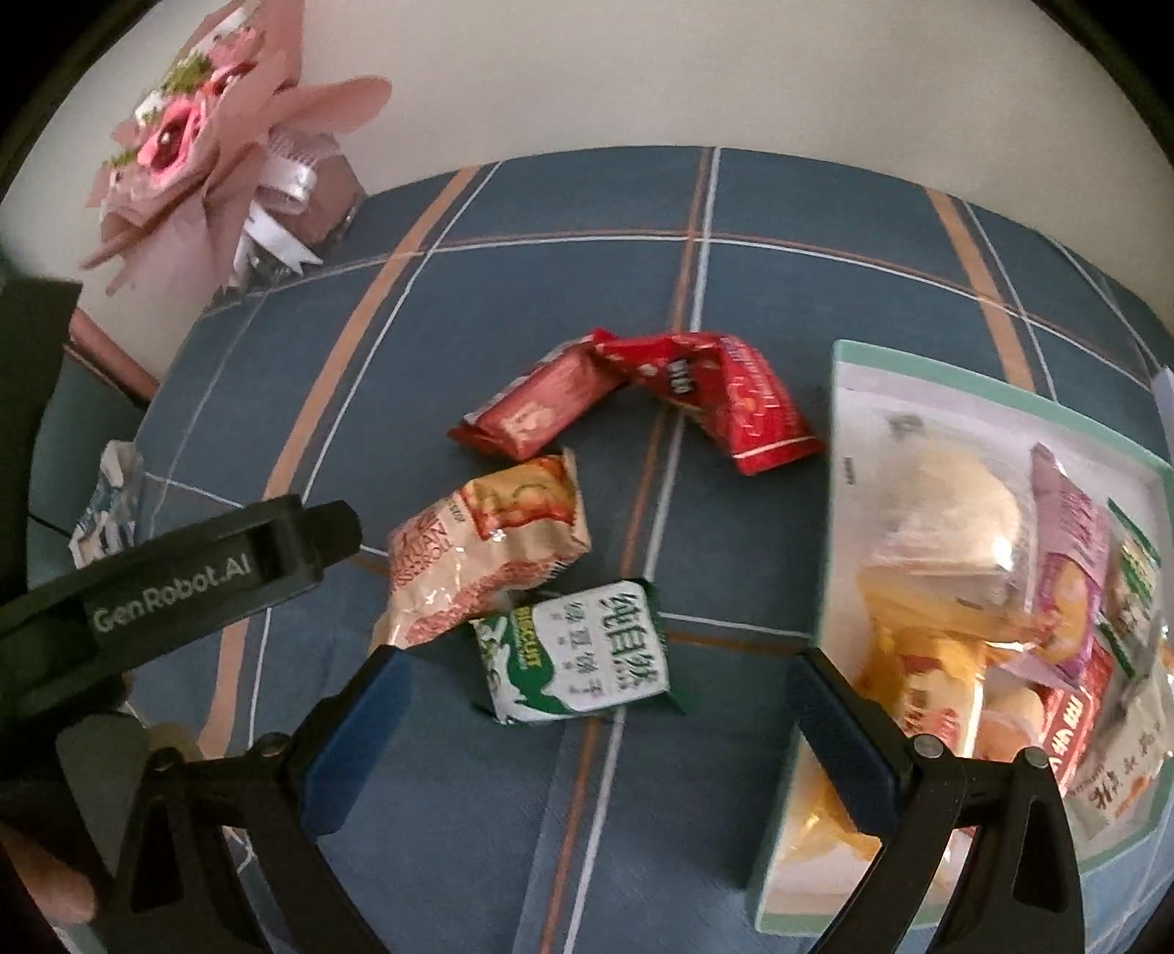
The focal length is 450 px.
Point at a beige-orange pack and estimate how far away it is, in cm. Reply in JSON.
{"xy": [488, 547], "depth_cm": 15.6}
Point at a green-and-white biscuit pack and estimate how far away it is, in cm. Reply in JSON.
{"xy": [580, 653], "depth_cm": 14.9}
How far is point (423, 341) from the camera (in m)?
0.248
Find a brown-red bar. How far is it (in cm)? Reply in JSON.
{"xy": [543, 407], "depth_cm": 17.1}
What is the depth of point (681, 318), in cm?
21.6
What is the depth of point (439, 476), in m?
0.213
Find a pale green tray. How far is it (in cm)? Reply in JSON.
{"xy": [836, 411], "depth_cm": 15.4}
